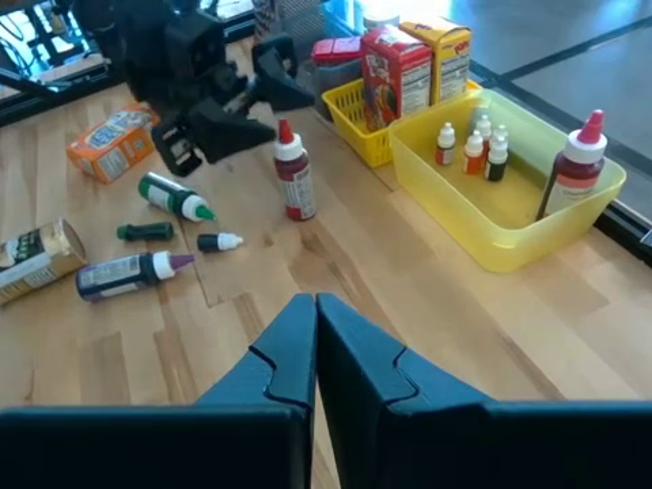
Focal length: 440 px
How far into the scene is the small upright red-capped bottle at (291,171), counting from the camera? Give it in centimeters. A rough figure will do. Around 43 centimeters
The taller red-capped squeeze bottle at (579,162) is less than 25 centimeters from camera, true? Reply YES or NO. NO
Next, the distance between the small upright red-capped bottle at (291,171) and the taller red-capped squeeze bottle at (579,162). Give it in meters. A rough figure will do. Around 0.24 meters
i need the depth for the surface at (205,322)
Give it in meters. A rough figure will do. Around 0.41 meters
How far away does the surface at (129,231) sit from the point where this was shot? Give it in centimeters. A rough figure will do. Around 48 centimeters
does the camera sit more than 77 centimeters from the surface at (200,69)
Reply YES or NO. NO
